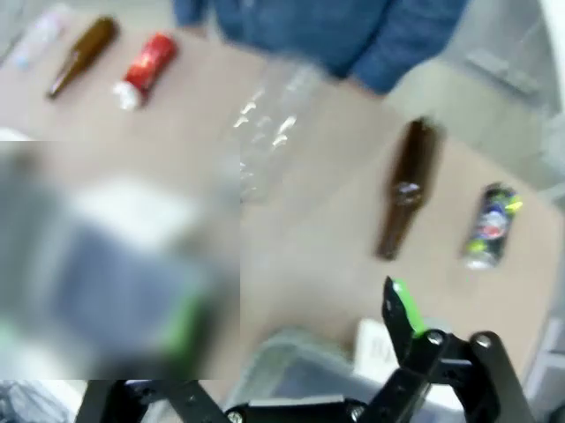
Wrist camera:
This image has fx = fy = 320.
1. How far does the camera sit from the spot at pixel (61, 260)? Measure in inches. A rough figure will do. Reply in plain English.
The depth of the spot at pixel (61, 260) is 15 in.
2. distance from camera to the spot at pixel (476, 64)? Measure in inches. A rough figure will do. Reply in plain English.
Relative to the camera, the spot at pixel (476, 64) sits at a depth of 56 in.
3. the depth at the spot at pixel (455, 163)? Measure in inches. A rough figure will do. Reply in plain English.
Looking through the camera, the spot at pixel (455, 163) is about 16 in away.
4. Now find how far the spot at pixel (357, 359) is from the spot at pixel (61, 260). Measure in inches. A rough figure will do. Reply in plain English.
Measured in 3D, the distance from the spot at pixel (61, 260) to the spot at pixel (357, 359) is 16 in.
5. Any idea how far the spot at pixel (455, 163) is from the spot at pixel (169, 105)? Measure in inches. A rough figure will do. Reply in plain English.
The direct distance between the spot at pixel (455, 163) and the spot at pixel (169, 105) works out to 17 in.
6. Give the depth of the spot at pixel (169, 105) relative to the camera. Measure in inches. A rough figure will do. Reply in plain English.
From where the picture was taken, the spot at pixel (169, 105) is about 18 in away.
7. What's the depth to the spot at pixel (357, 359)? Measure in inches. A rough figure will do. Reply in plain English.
The camera is separated from the spot at pixel (357, 359) by 11 in.
